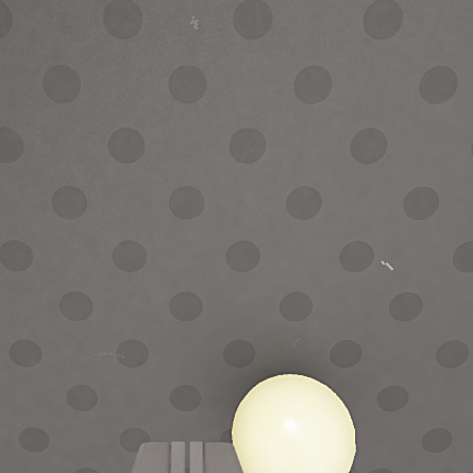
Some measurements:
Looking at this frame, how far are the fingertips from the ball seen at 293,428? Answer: 108 millimeters
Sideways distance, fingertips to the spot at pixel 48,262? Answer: 49 millimeters left
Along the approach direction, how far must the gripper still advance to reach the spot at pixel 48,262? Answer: 116 millimeters
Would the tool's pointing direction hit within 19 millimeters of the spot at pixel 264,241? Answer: no
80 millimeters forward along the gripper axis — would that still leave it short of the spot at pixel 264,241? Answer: yes
